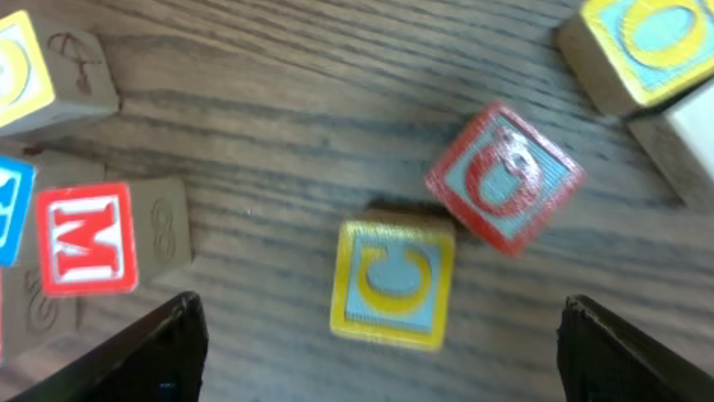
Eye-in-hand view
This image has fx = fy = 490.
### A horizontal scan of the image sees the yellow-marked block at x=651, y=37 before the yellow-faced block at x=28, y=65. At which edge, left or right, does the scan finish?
left

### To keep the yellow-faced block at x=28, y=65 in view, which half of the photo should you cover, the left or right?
right

